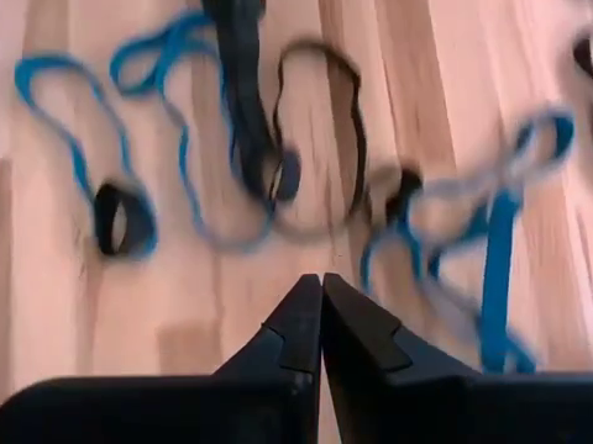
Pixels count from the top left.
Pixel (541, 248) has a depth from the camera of 0.295 meters.
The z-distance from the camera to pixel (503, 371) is 0.265 meters.
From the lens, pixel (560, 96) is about 0.316 meters away.
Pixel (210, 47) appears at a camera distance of 0.284 meters.
